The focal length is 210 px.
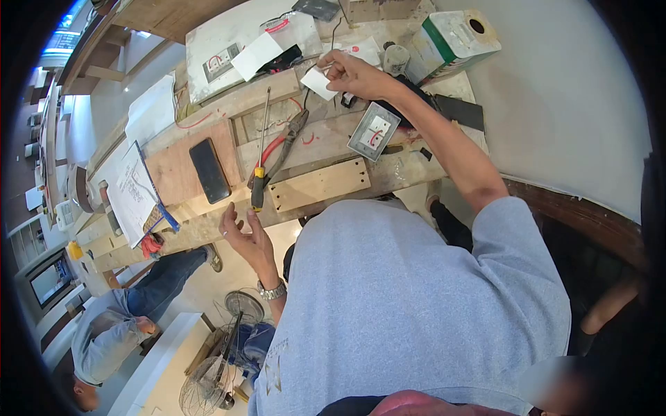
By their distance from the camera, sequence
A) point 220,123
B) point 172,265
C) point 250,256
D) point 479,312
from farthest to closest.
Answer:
point 172,265, point 220,123, point 250,256, point 479,312

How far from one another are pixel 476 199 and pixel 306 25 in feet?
1.91

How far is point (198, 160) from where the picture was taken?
1.569 ft

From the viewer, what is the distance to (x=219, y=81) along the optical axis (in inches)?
18.02

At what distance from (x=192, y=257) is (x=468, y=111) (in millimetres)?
1880

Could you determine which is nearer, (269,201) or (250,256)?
(250,256)

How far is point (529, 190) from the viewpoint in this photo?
38.5 cm

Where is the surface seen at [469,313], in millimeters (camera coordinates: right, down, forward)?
(134, 106, 160)

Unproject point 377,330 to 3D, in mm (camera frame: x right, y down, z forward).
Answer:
(43, 126, 187)

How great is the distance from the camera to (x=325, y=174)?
0.53 m

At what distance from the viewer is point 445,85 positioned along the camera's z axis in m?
0.47

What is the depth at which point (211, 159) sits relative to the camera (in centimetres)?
47.7

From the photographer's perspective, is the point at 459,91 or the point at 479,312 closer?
the point at 479,312

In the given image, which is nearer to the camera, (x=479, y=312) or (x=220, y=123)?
(x=479, y=312)

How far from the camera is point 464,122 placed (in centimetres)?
46.4

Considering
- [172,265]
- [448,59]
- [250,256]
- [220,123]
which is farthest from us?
[172,265]

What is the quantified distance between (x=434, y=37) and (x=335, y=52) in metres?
0.20

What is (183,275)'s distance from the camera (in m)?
1.22

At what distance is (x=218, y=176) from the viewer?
48.6cm

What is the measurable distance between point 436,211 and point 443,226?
0.13m

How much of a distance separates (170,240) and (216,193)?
0.39 meters

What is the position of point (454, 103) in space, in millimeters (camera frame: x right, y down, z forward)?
(338, -289, 479)

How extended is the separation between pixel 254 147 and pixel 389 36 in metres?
0.49
